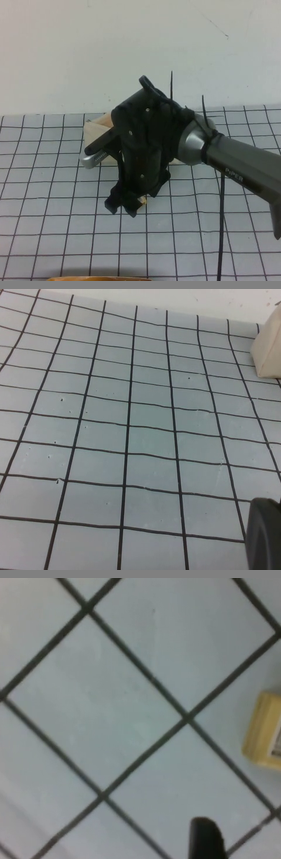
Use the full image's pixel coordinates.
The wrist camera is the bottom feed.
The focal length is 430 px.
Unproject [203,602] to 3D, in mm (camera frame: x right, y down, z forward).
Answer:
(55, -102, 386)

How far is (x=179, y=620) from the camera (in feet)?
1.275

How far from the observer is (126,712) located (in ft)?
1.350

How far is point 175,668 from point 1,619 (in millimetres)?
162

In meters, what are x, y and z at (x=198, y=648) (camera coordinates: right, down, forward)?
(0.053, -0.063, 0.396)

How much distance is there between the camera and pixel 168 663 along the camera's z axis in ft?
1.309

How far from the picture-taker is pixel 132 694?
40.8cm

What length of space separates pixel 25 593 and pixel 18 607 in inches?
0.54

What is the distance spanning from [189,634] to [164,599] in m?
0.038

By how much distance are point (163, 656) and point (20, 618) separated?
0.132 m

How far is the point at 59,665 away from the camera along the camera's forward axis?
39.8 cm

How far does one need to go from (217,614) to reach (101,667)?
0.114 m

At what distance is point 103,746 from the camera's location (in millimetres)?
420

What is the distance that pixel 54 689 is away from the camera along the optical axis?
1.324 ft

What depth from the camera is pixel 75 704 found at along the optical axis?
0.408m

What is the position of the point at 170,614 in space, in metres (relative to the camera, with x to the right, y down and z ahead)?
(0.027, -0.092, 0.387)

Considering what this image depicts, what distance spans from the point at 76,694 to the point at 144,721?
6.9cm

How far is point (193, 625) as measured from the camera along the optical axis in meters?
0.390
